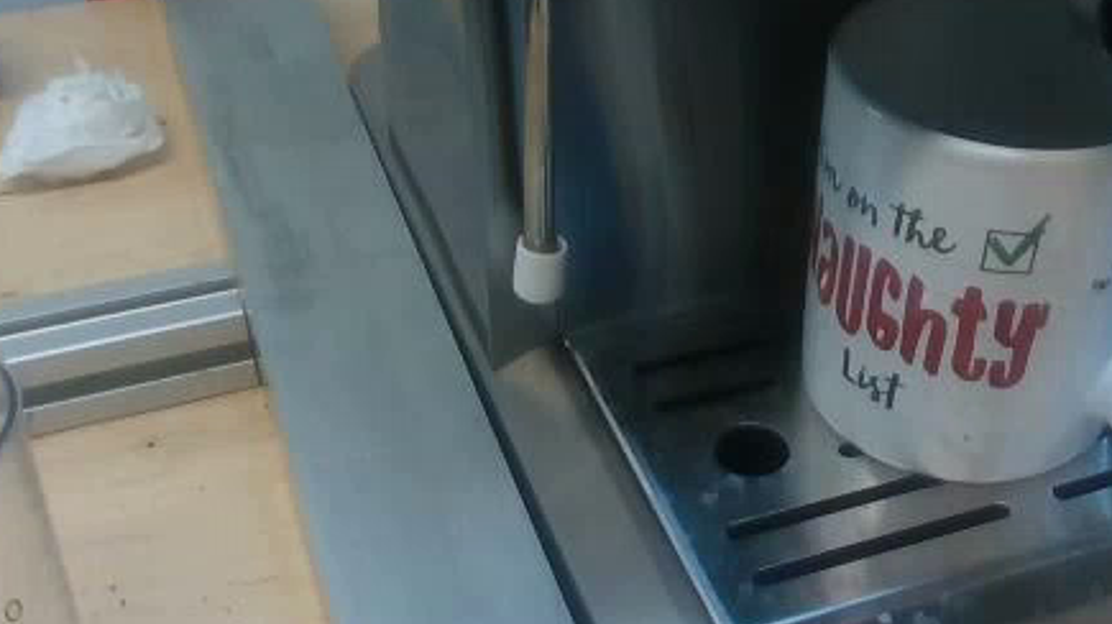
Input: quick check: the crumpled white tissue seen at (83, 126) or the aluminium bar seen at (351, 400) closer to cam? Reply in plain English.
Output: The crumpled white tissue seen at (83, 126) and the aluminium bar seen at (351, 400) differ in depth, and the closer of them is the aluminium bar.
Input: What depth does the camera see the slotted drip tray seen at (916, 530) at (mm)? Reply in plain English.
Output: From the viewpoint of this photo, the slotted drip tray seen at (916, 530) is 358 mm away.
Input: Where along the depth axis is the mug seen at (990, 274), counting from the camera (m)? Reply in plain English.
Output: The mug seen at (990, 274) has a depth from the camera of 0.331 m.
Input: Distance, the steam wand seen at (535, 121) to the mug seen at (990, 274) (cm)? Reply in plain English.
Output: Between the steam wand seen at (535, 121) and the mug seen at (990, 274), the distance is 11.0 cm.
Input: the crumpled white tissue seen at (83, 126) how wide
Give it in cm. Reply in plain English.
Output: The width of the crumpled white tissue seen at (83, 126) is 5.3 cm.
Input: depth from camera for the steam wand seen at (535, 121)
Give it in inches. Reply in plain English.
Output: Along the camera's viewing axis, the steam wand seen at (535, 121) is 14.1 in out.
